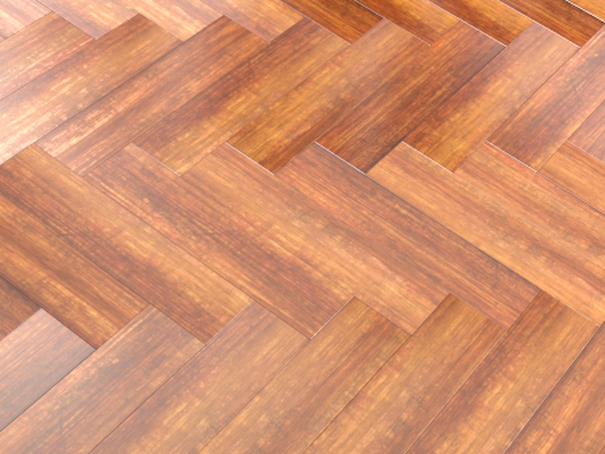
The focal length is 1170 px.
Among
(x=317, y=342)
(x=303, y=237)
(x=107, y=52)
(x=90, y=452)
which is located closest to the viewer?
(x=90, y=452)

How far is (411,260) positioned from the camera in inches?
91.0

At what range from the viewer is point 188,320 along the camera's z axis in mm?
2168

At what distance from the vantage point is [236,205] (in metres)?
2.35

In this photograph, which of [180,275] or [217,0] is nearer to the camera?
[180,275]

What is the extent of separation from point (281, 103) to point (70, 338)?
0.73 meters

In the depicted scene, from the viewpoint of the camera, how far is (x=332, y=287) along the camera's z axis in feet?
7.38

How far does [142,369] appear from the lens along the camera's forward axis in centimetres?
209

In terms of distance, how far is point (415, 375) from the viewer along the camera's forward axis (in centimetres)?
214

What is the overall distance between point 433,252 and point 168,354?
22.4 inches

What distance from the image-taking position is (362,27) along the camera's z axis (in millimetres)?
2751

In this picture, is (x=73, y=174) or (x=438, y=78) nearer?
(x=73, y=174)

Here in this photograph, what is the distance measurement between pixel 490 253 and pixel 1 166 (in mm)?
980

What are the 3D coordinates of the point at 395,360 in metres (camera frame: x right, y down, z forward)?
(0.17, 0.25, 2.16)

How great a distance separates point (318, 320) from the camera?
2.19 m

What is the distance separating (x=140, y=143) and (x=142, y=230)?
230 millimetres

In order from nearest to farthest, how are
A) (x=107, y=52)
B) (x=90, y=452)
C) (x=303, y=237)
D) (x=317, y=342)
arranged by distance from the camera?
(x=90, y=452)
(x=317, y=342)
(x=303, y=237)
(x=107, y=52)

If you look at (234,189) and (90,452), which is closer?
(90,452)

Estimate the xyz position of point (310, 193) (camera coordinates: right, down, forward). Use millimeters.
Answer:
(17, -68, 2395)

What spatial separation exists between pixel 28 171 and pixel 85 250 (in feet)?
0.76

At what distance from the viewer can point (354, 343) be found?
217 centimetres

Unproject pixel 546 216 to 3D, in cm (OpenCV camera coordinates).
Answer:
(51, -2, 243)

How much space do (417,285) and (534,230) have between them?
301 mm
